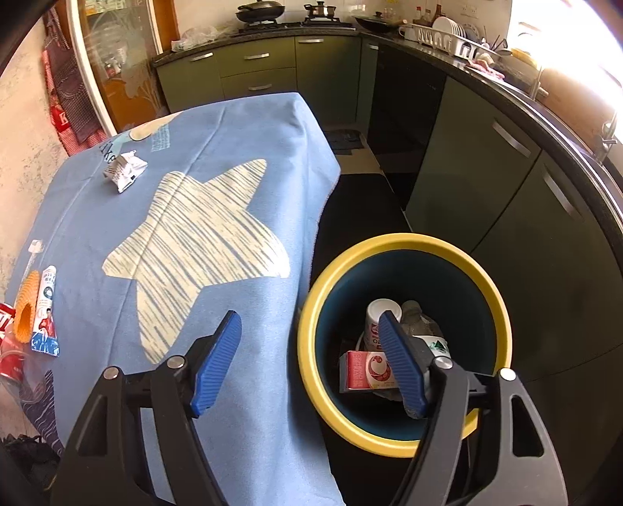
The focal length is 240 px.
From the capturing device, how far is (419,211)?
0.894 meters

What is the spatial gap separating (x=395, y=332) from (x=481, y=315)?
0.213m

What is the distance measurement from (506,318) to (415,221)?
820 millimetres

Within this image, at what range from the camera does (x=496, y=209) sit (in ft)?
1.497

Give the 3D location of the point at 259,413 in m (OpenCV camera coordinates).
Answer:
(-0.032, 0.104, 0.129)

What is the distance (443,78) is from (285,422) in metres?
0.880

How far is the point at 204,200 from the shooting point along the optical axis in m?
0.231

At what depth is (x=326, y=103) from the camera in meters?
1.349

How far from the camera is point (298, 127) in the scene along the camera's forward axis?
301mm

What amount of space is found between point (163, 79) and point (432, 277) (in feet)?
5.606

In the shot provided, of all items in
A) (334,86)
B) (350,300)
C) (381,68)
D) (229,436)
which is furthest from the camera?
(334,86)

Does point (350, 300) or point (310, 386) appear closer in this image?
point (310, 386)

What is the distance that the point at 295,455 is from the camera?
15.6 cm

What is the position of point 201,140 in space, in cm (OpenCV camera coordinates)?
(-16.0, -17.0, 29.9)

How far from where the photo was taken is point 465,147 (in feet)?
1.723

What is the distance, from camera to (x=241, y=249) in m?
0.196

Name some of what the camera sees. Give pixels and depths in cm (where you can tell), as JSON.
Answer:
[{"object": "white bottle", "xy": [380, 316]}, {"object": "yellow-rimmed bin", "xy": [405, 243], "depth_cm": 25.4}]

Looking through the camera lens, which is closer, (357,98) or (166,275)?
(166,275)
